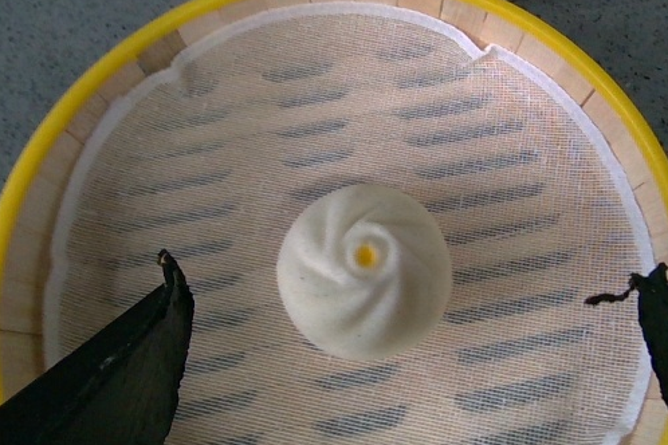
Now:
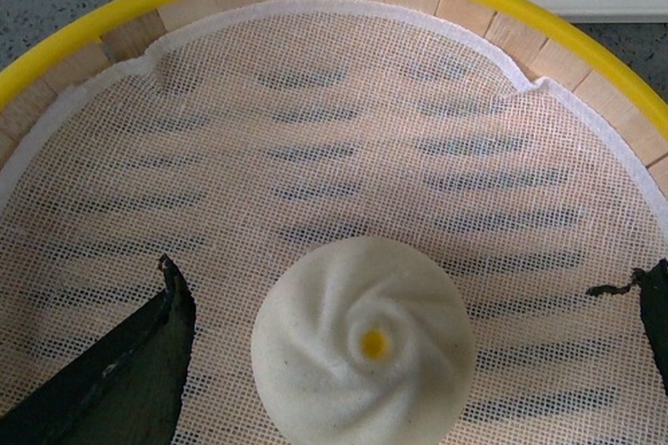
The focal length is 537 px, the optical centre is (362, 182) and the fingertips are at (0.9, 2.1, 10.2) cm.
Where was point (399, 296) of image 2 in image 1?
[382, 221]
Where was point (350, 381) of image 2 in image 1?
[350, 284]
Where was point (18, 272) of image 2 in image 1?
[94, 244]
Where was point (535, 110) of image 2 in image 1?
[491, 73]
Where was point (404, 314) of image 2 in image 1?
[386, 233]
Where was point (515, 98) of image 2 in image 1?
[473, 65]
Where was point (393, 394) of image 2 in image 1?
[384, 292]
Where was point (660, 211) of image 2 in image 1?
[596, 140]
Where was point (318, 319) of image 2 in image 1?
[323, 244]
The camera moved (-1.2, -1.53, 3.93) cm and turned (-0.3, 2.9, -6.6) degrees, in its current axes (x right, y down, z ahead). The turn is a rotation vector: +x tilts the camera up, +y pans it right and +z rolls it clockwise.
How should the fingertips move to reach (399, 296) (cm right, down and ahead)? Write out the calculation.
In image 1: (382, 221)
Lens distortion: small
With the camera's turn undone = (382, 221) rotated by (0.3, -2.9, 6.6) degrees = (350, 219)
Disparity in y = 219 - 296 = -77 px
Pixels from centre = 219 - 182 = 37 px
Depth = (focal length × move down - pixels from centre × move ahead) / disparity = (537 × (-1.53) - 37 × 3.93) / (-77) = (-821.61 - 145.41) / (-77) = -967.02 / (-77) = 12.6 cm
Right of the camera = (x - centre x) × depth / focal length = (399 - 362) × 12.6 / 537 = 0.9 cm
Down from the camera = (y - centre y) × depth / focal length = (296 - 182) × 12.6 / 537 = 2.7 cm
Offset = (right, down, depth) - fingertips = (0.9, 2.7, 12.6) - (0.9, 2.1, 10.2) = (0.0, 0.6, 2.4) cm
Between the fingers? no
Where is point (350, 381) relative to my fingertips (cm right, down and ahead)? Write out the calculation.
In image 1: (350, 284)
Lens distortion: small
With the camera's turn undone = (350, 284) rotated by (0.3, -2.9, 6.6) degrees = (311, 278)
Disparity in y = 278 - 381 = -103 px
Pixels from centre = 278 - 182 = 96 px
Depth = (focal length × move down - pixels from centre × move ahead) / disparity = (537 × (-1.53) - 96 × 3.93) / (-103) = (-821.61 - 377.28) / (-103) = -1198.89 / (-103) = 11.6 cm
Right of the camera = (x - centre x) × depth / focal length = (350 - 362) × 11.6 / 537 = -0.3 cm
Down from the camera = (y - centre y) × depth / focal length = (381 - 182) × 11.6 / 537 = 4.3 cm
Offset = (right, down, depth) - fingertips = (-0.3, 4.3, 11.6) - (0.9, 2.1, 10.2) = (-1.2, 2.2, 1.4) cm
Between the fingers? no
